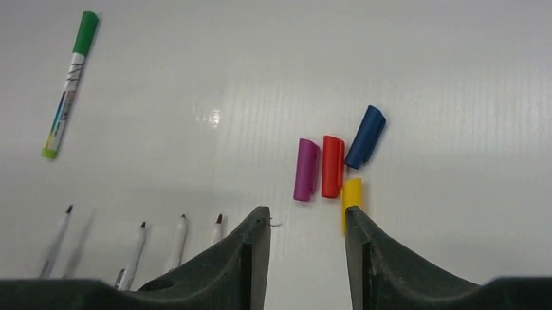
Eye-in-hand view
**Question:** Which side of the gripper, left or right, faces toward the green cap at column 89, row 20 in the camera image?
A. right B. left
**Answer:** B.

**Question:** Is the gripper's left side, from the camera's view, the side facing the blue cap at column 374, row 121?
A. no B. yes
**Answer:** A.

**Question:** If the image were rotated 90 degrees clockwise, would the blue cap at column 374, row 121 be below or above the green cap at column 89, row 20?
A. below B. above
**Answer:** A.

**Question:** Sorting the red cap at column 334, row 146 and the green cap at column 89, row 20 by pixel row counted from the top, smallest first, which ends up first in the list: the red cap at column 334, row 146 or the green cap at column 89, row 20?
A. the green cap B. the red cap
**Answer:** A.

